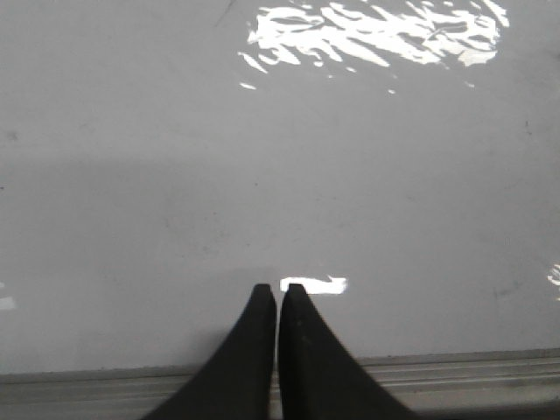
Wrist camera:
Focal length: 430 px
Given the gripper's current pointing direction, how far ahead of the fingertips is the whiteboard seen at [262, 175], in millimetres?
52 millimetres.

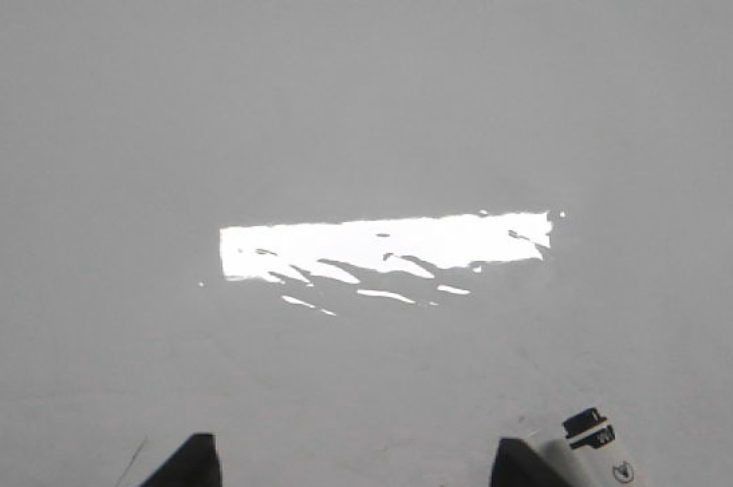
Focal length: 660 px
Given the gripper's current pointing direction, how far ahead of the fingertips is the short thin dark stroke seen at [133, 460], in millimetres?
83 millimetres.

